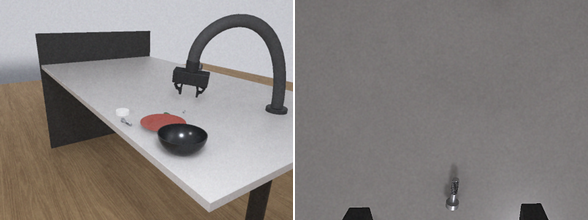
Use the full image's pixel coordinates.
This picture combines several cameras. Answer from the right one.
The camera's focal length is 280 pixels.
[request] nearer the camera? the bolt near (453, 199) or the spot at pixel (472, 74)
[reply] spot at pixel (472, 74)
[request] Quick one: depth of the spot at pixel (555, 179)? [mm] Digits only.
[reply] 190
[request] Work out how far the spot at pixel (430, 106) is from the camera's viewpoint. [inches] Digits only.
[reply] 7.3
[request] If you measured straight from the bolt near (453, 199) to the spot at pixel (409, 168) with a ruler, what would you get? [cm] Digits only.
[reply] 3.8
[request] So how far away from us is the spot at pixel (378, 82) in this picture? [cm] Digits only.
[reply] 18.5
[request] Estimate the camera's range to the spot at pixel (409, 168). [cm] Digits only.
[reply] 20.7
